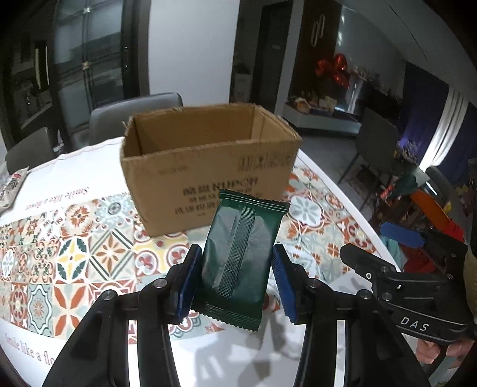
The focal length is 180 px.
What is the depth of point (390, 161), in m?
0.972
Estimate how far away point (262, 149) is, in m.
0.214
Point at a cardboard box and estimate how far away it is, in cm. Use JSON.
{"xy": [179, 155], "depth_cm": 18.1}
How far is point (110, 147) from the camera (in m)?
0.456
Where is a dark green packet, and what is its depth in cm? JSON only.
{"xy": [231, 290], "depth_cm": 10.0}
